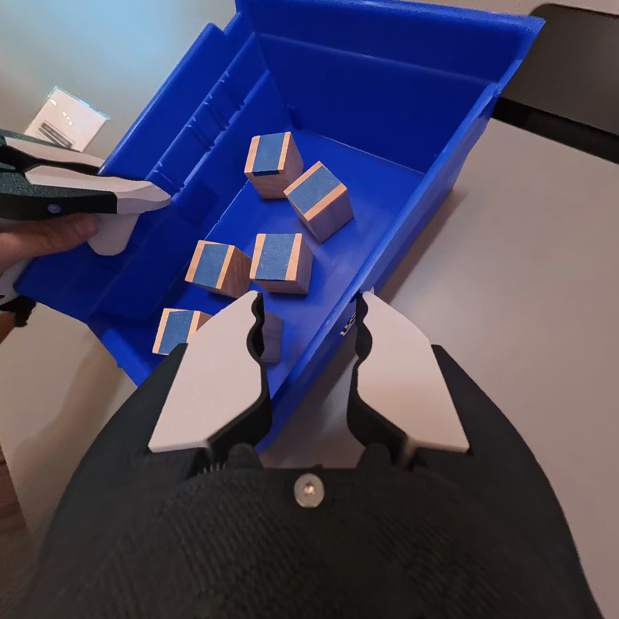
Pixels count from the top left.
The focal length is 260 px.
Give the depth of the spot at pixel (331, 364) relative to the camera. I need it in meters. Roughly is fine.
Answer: approximately 0.21m
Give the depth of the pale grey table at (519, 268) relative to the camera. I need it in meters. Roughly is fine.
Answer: approximately 0.19m
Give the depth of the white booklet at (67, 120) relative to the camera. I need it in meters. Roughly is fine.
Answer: approximately 0.39m
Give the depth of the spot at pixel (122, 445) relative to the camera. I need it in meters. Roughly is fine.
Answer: approximately 0.06m
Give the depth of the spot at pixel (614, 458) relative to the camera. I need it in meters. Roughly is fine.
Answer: approximately 0.15m
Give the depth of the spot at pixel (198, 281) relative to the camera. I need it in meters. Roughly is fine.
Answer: approximately 0.22m
